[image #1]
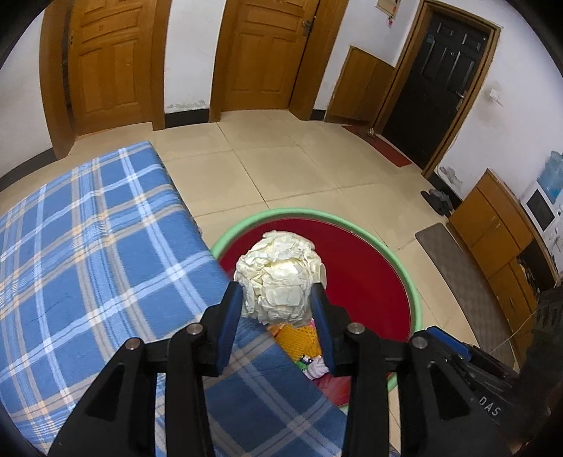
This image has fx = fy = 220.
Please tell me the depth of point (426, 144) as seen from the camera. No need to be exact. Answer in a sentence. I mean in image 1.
Measured from the camera, point (426, 144) is 1.8 m away.
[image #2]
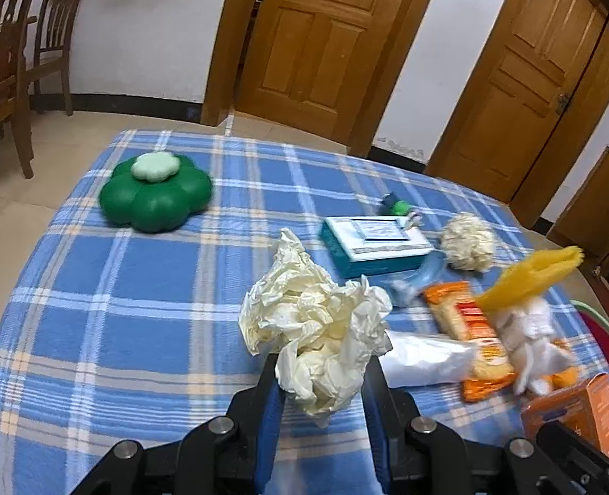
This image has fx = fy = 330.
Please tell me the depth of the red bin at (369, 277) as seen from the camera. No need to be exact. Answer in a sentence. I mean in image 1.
The z-distance from the camera to the red bin at (369, 277) is 0.3 m.
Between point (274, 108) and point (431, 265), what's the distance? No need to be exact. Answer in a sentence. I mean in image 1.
The distance separating point (274, 108) and point (431, 265) is roughly 1.9 m.
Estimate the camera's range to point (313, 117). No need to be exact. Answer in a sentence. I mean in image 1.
From the lens, point (313, 117) is about 1.9 m away.
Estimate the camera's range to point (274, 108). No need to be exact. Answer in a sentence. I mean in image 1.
The estimated depth of point (274, 108) from the camera is 1.9 m.
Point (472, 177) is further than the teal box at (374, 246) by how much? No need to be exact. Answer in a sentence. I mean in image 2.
The front-to-back separation from the teal box at (374, 246) back to point (472, 177) is 1.8 m.
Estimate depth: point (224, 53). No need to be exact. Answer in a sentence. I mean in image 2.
The camera is separated from point (224, 53) by 1.5 m.
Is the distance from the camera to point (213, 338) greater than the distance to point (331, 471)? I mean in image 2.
yes
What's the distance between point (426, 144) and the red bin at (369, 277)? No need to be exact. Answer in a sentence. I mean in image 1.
The estimated distance from the red bin at (369, 277) to point (426, 144) is 2.4 m.
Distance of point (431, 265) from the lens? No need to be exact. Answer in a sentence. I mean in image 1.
The depth of point (431, 265) is 1.0 m.
